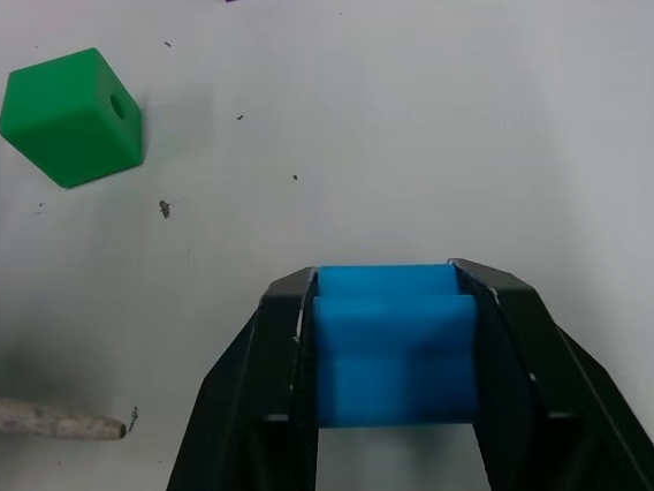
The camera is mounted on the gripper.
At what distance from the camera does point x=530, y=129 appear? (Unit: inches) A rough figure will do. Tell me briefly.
Point x=530, y=129 sits 5 inches from the camera.
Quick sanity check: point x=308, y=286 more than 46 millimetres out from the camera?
Yes
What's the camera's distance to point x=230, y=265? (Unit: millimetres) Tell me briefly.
The distance from the camera to point x=230, y=265 is 128 millimetres.
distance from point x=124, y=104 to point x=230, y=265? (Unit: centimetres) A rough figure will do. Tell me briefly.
The segment joining point x=124, y=104 and point x=230, y=265 has a length of 7 centimetres.
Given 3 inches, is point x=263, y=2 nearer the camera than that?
No
